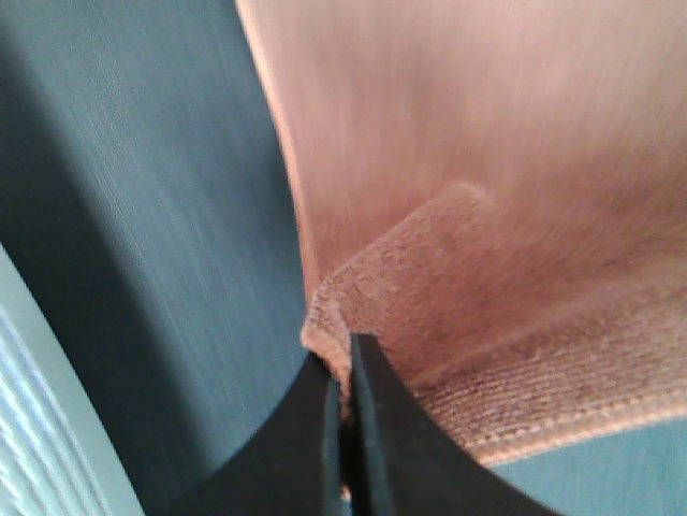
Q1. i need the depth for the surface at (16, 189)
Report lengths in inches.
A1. roughly 9.1 inches

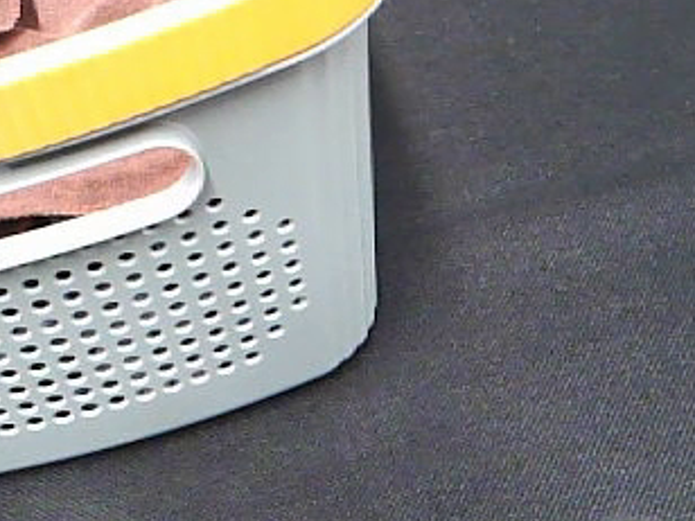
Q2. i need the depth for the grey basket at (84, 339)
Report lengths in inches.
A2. roughly 14.4 inches

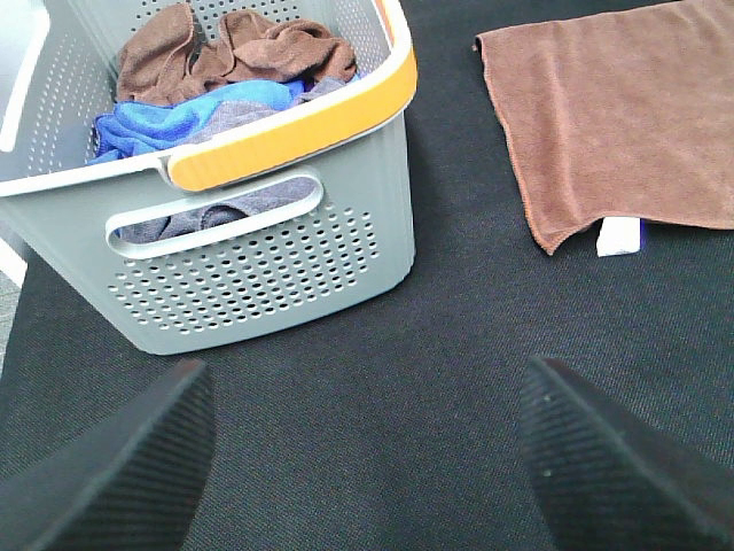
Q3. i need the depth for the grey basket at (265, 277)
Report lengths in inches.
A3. roughly 14.7 inches

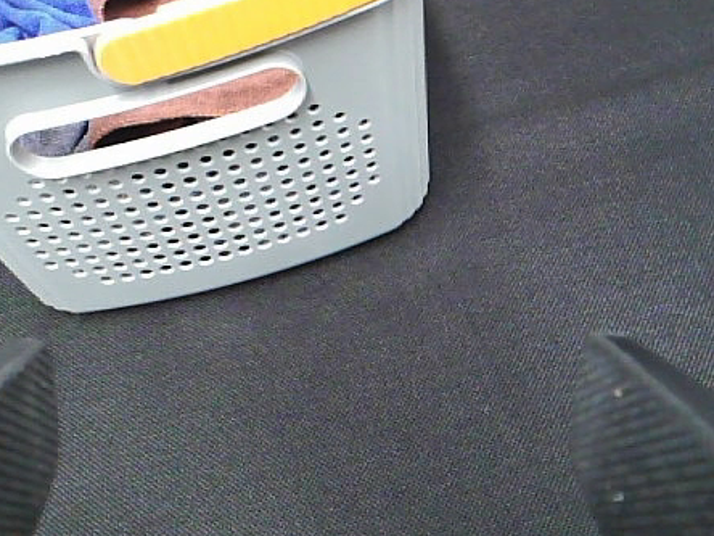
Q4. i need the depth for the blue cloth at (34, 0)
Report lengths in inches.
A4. roughly 18.3 inches

